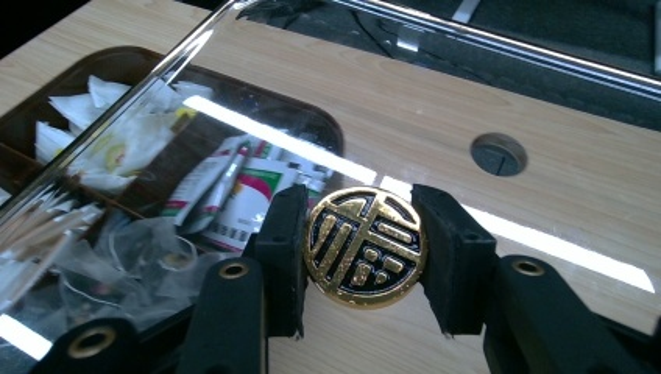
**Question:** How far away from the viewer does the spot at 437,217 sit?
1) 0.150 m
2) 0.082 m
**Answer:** 2)

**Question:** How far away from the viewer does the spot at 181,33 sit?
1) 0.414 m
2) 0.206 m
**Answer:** 1)

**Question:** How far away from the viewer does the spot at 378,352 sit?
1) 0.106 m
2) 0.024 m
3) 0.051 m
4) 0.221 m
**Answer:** 4)

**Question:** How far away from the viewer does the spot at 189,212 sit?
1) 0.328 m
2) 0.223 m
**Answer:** 2)

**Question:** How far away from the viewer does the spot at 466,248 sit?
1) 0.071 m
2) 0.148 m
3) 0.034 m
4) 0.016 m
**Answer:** 1)

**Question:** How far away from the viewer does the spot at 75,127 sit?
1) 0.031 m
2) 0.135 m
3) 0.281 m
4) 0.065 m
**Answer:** 3)

